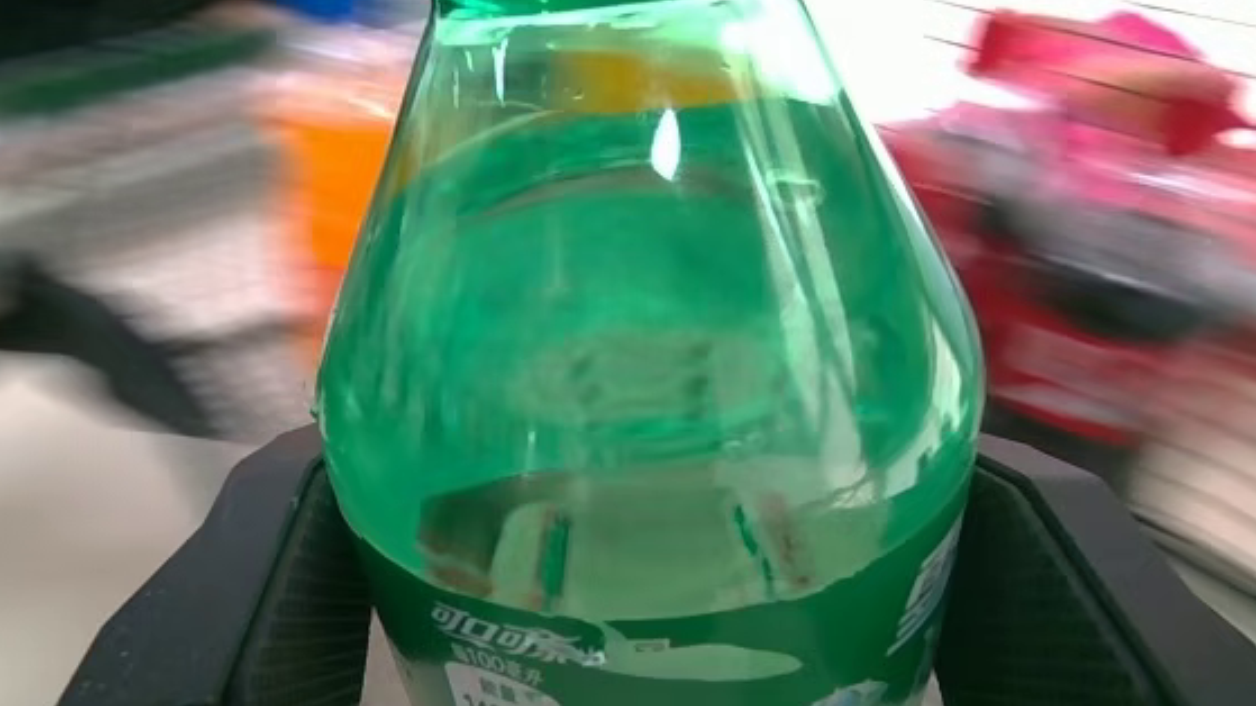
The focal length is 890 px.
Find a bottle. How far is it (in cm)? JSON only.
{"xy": [632, 648], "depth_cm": 6.2}
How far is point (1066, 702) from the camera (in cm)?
6.6
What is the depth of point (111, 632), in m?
0.06
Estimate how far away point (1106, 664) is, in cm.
6.2
